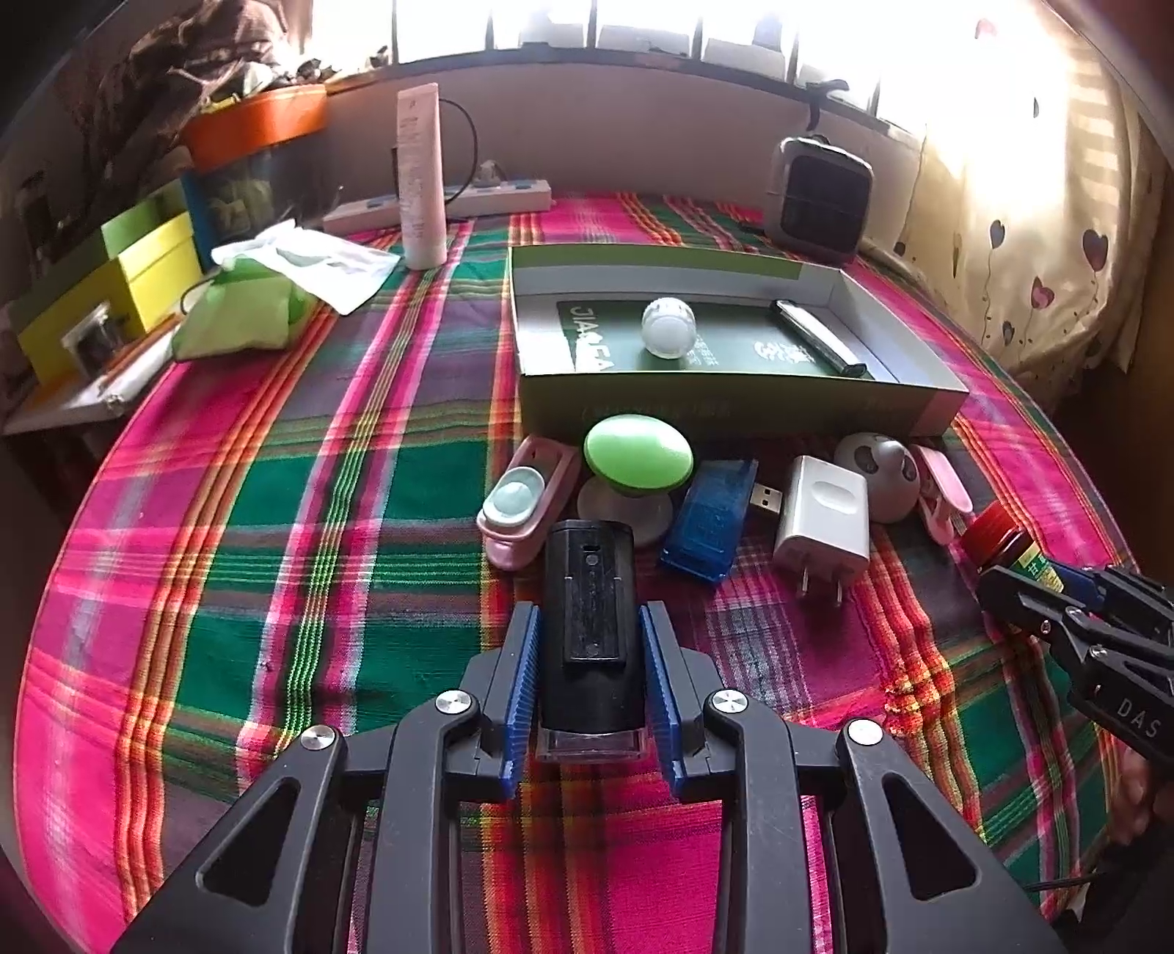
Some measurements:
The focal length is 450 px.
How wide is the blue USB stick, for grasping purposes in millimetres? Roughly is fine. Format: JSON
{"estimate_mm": 22}
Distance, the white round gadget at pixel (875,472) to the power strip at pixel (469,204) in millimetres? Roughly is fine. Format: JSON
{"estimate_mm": 452}
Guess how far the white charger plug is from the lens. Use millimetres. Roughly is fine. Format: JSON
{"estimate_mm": 134}
